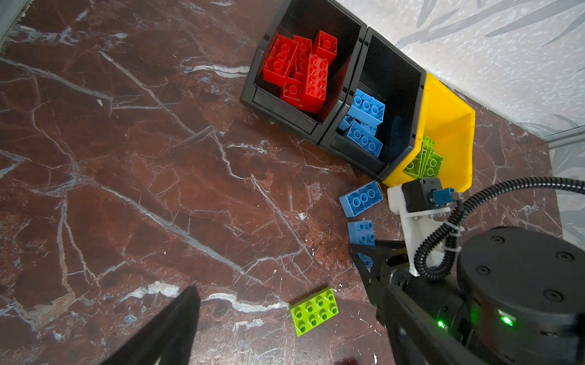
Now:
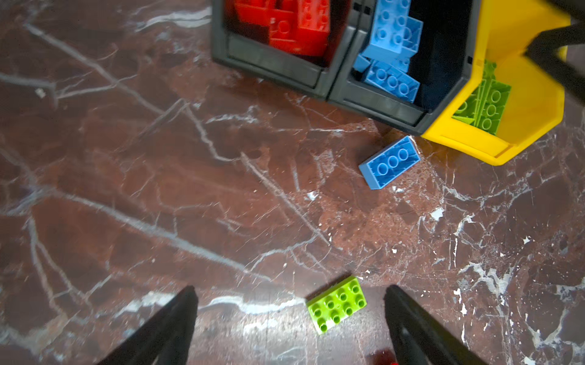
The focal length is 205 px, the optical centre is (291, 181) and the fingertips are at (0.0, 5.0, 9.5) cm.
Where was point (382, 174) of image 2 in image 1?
[355, 206]
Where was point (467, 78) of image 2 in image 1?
[412, 146]
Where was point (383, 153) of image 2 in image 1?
[357, 190]
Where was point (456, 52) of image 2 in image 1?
[407, 129]
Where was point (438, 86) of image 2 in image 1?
[396, 149]
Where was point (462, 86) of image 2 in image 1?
[409, 151]
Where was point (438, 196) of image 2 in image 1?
[395, 230]
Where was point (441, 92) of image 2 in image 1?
[397, 153]
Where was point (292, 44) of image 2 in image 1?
[298, 102]
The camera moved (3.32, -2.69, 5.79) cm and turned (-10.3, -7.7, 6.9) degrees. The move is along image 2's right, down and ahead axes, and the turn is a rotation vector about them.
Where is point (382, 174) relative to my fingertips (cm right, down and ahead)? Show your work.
Same point in image 1: (355, 206)
Lens distortion: small, but non-square pixels can throw off triangulation
Estimated depth ≈ 23.3 cm
Right of the camera = (x − centre x) × depth / focal length = (382 − 291) × 23.3 / 205 = 10.3 cm
Down from the camera = (y − centre y) × depth / focal length = (174 − 181) × 23.3 / 205 = -0.8 cm
From the fingertips = (right, down, depth) − fingertips = (10.3, -0.8, 23.3) − (0.0, 5.0, 9.5) = (10.3, -5.8, 13.8) cm
Between the fingers? no
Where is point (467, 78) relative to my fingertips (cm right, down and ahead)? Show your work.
Same point in image 1: (412, 146)
Lens distortion: small
With the camera's turn undone = (412, 146) rotated by (10.3, 7.7, -6.9) degrees = (453, 82)
Shift in x = 453 − 467 = -14 px
Pixels from centre = 453 − 291 = 162 px
Depth = (focal length × move right − pixels from centre × move ahead) / shift = (205 × 3.32 − 162 × 5.79) / (-14) = (680.6 − 937.98) / (-14) = -257.38 / (-14) = 18.4 cm
Right of the camera ≈ 15.9 cm
Down from the camera ≈ -8.7 cm
From the fingertips = (right, down, depth) − fingertips = (15.9, -8.7, 18.4) − (0.0, 5.0, 9.5) = (15.9, -13.7, 8.9) cm
Between the fingers? no
